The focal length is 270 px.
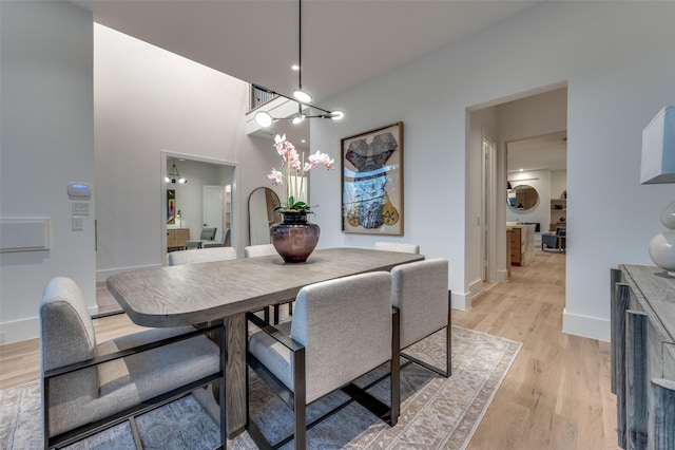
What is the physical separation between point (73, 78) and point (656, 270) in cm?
448

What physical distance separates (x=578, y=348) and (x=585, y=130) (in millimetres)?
1717

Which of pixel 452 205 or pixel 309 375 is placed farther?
pixel 452 205

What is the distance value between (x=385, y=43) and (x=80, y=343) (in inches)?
135

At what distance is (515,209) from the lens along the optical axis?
32.0 ft

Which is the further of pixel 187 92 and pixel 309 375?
pixel 187 92

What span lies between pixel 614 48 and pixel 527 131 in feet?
5.99

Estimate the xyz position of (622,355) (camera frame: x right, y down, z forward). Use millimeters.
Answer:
(1301, 594, 1249)

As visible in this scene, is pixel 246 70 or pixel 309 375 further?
pixel 246 70

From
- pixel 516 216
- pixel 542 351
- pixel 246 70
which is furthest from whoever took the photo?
pixel 516 216

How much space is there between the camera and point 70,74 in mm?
2430

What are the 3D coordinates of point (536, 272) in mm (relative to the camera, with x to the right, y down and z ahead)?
(3528, 833, 4859)

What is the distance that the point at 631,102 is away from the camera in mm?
2049

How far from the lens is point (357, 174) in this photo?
382cm

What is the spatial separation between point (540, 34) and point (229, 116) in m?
5.10

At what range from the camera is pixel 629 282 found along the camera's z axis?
128 cm

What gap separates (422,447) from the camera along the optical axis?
1.22 metres

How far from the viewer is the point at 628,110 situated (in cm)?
206

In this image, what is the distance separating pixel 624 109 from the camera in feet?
6.80

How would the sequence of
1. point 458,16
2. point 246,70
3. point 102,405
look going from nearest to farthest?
point 102,405
point 458,16
point 246,70

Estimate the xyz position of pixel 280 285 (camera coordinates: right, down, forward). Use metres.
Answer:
(-0.26, 0.27, 1.22)

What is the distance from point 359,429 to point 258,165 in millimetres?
5601

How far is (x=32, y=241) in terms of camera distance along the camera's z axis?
2246 mm
